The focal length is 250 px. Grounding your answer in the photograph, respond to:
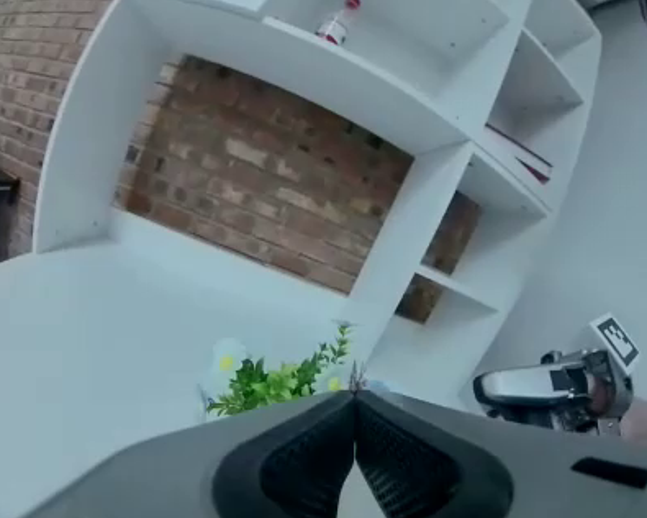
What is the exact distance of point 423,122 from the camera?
1.346ft

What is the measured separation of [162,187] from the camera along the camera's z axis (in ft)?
2.082

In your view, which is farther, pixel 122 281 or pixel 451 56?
pixel 451 56

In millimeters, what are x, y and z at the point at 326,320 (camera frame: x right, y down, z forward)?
(8, 171, 674)

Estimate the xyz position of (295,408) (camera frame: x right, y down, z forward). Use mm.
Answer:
(-12, 59, 88)

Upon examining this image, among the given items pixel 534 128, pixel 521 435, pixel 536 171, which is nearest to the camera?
pixel 521 435

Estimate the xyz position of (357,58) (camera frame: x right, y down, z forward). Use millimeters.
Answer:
(46, -317, 328)

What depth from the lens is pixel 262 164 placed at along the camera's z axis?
0.648 metres

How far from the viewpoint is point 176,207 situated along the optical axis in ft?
2.135

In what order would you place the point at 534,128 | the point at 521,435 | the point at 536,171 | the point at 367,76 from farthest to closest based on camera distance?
the point at 534,128 > the point at 536,171 > the point at 367,76 > the point at 521,435

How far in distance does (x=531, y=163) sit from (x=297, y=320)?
68.2 centimetres

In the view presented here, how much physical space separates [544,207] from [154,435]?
0.774m

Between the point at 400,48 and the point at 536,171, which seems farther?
the point at 400,48

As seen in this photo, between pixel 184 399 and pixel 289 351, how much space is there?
0.229 meters

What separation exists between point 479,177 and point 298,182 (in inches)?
17.85

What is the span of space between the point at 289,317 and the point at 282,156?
42.5 cm

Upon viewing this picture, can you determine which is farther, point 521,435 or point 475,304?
point 475,304

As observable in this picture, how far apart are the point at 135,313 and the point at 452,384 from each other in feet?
2.326

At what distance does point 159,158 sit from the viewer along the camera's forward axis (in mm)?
615

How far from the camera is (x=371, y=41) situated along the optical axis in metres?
0.532

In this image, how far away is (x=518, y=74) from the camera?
1.459 ft

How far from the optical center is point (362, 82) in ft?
1.245

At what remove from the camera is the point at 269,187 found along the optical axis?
0.664 m
